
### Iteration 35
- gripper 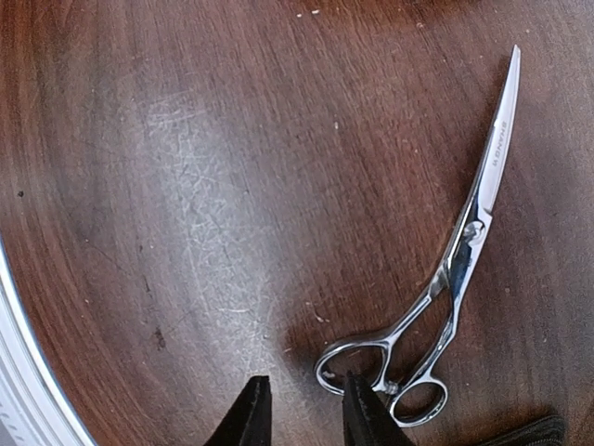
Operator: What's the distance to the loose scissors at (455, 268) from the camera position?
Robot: The camera depth at the loose scissors at (455, 268) is 10.0 cm.

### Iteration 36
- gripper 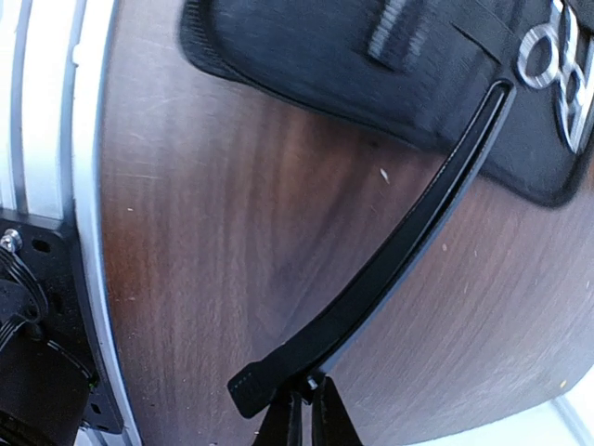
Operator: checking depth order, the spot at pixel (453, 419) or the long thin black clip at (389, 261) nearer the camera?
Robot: Of the spot at pixel (453, 419) and the long thin black clip at (389, 261), the shallower in depth is the long thin black clip at (389, 261).
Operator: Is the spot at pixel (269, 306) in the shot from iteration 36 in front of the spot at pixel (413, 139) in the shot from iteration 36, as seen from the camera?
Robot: no
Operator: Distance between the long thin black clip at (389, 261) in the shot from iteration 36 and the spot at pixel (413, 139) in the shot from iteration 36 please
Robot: Taking depth into account, the long thin black clip at (389, 261) in the shot from iteration 36 and the spot at pixel (413, 139) in the shot from iteration 36 are 5.5 cm apart.
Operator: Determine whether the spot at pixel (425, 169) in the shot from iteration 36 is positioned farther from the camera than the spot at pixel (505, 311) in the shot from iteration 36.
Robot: no
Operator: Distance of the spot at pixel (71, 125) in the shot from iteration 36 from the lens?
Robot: The distance from the camera to the spot at pixel (71, 125) in the shot from iteration 36 is 10.1 cm.
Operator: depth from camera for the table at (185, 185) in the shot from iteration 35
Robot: The depth of the table at (185, 185) in the shot from iteration 35 is 10.7 cm.
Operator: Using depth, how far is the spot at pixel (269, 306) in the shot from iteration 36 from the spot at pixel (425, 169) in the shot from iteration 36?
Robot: The direct distance between the spot at pixel (269, 306) in the shot from iteration 36 and the spot at pixel (425, 169) in the shot from iteration 36 works out to 10.0 cm.
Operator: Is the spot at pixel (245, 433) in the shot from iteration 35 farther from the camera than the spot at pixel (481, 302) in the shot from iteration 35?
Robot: no
